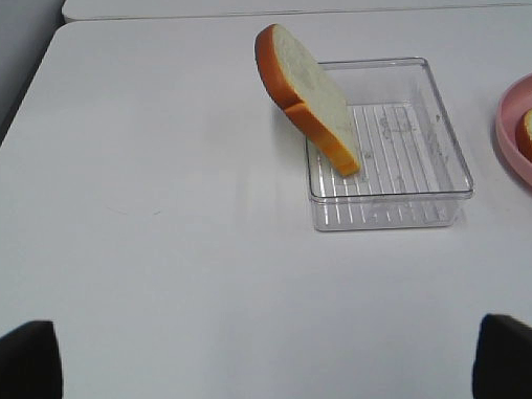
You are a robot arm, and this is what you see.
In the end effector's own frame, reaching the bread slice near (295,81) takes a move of 2.9 centimeters to the right, 2.6 centimeters up and 34.6 centimeters forward.
